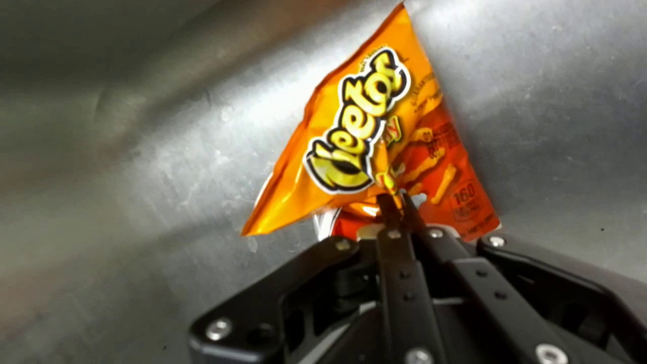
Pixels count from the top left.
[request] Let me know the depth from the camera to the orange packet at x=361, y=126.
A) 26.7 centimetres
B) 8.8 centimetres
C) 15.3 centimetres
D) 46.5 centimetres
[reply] C)
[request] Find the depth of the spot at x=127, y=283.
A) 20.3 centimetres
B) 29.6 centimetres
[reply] A)
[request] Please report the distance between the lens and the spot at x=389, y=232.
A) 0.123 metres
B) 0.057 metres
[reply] A)
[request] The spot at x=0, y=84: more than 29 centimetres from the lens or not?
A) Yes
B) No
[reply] B)
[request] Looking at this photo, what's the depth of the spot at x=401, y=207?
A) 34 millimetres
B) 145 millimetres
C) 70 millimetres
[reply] B)
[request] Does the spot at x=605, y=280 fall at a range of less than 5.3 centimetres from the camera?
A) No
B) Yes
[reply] A)
